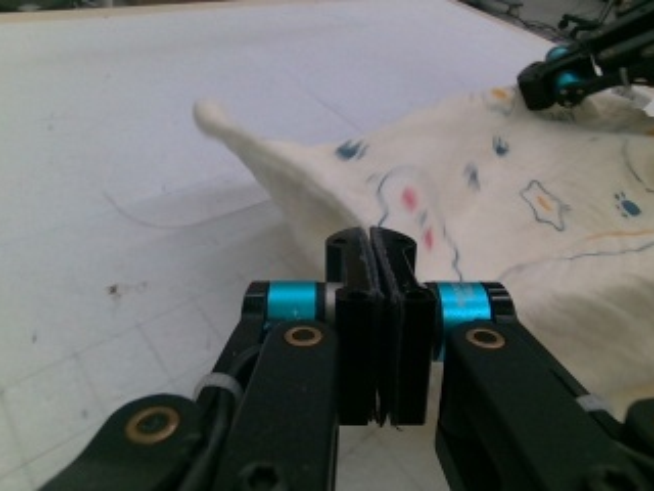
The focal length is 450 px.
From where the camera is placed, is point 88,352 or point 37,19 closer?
point 88,352

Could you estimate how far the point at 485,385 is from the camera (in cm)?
6.1

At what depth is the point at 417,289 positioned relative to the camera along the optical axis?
3.16 inches

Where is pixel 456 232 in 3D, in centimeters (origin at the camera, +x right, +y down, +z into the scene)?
(5.0, -0.5, 17.2)

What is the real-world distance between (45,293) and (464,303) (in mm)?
137

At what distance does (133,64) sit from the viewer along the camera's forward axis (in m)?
0.276

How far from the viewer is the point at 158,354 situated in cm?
13.9

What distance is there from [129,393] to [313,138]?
6.56 inches

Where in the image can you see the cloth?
[542, 215]

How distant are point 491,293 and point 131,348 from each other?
0.110 meters

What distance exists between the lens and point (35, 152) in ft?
0.652

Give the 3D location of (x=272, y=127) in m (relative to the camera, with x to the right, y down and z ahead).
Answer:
(-0.031, -0.066, 0.250)

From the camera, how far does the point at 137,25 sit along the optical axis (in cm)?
32.0

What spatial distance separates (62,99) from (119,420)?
23.3 cm

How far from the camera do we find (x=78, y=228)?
0.171m

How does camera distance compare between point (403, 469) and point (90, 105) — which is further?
point (90, 105)

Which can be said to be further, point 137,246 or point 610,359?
point 137,246

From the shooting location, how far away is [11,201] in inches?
6.87
